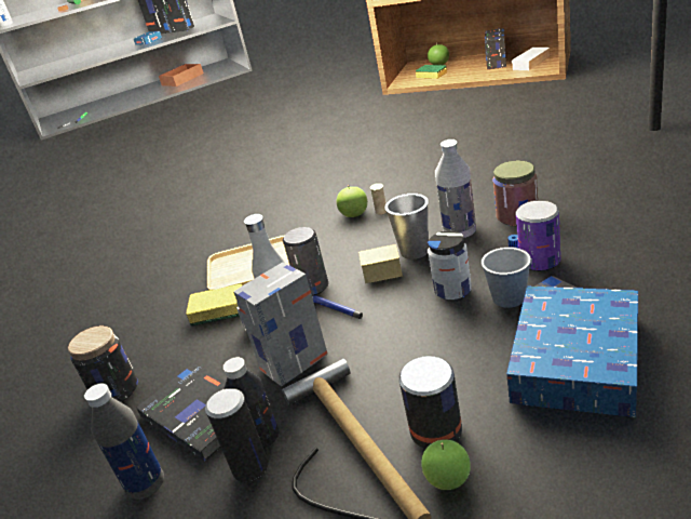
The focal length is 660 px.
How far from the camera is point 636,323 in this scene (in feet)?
3.139

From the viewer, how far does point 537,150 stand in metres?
1.633

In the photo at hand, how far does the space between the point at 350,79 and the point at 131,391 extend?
5.382 ft

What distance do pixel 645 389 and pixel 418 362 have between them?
324mm

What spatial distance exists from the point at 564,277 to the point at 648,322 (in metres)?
0.179

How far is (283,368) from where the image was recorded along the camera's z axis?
1.073 metres

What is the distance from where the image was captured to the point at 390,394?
3.342ft

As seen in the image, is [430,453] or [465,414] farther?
[465,414]

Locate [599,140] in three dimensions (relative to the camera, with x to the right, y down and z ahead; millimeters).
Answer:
(621, -292, 1614)

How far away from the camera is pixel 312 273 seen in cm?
126.1

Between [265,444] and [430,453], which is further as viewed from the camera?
[265,444]

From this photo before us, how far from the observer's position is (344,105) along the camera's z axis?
2.217m

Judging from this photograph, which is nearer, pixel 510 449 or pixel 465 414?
pixel 510 449

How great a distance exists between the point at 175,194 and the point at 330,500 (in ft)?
3.938

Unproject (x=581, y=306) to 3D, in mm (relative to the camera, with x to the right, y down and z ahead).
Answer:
(362, 72, 1013)

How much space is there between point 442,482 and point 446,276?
41.9cm

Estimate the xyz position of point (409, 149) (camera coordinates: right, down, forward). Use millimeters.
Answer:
(175, -298, 1796)

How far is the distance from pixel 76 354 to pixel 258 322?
1.025 ft

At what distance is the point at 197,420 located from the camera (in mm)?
1024

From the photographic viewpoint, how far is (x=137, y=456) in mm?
909

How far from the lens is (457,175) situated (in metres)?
1.289
